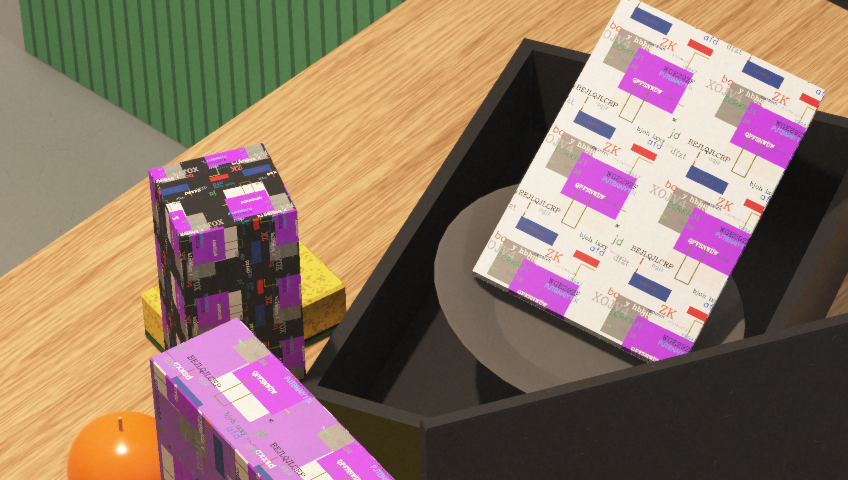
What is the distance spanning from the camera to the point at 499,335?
6.880ft

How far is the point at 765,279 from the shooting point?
222.7cm

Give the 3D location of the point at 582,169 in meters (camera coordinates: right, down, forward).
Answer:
(0.101, -0.045, 2.128)

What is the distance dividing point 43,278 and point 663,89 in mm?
439

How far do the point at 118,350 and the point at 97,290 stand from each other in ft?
0.202

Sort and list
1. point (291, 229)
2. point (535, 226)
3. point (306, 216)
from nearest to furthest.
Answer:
point (291, 229) → point (535, 226) → point (306, 216)

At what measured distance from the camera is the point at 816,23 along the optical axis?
2440 millimetres

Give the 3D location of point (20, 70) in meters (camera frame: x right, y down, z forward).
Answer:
(-0.436, -0.183, 3.609)

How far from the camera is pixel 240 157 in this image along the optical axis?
201.4cm

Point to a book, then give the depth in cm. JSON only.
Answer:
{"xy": [649, 183], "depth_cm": 212.4}

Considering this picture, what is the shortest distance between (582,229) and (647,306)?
6.5cm

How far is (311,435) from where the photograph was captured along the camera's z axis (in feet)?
5.671

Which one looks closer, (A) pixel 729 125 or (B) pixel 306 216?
(A) pixel 729 125

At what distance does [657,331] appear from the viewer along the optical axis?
209.5 centimetres

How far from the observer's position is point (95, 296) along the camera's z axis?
222.9 cm

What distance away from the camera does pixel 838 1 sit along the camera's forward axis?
3.656 meters

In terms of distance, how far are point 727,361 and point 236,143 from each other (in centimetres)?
87.0

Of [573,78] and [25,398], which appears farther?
[573,78]
